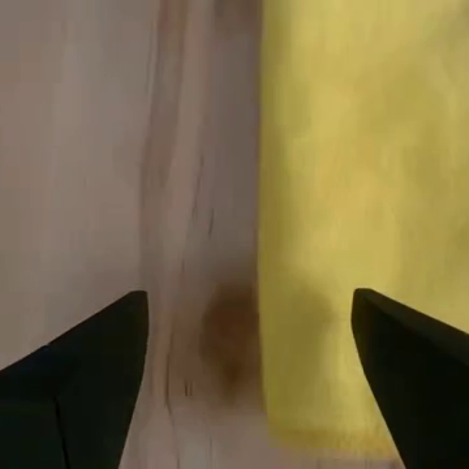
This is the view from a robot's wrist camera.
what correction lines the end effector up with the yellow towel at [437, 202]? horizontal and vertical
a. left by 6.1 cm, up by 1.9 cm
b. right by 6.1 cm, up by 1.9 cm
b. right by 6.1 cm, up by 1.9 cm
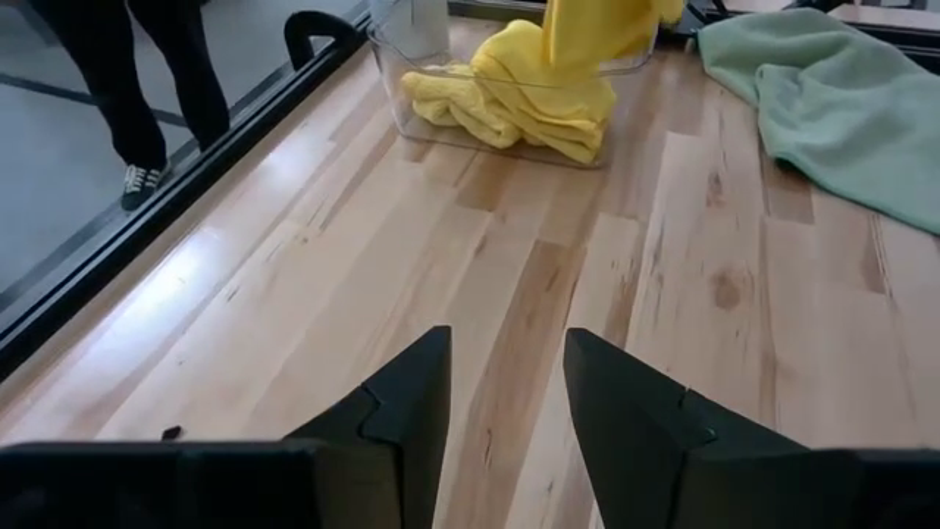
what correction lines the end effector up with the yellow towel at [598, 30]? horizontal and vertical
a. left by 9.6 cm, down by 11.0 cm
b. right by 9.6 cm, up by 11.0 cm
c. right by 9.6 cm, down by 11.0 cm
d. left by 9.6 cm, up by 11.0 cm
b. right by 9.6 cm, up by 11.0 cm
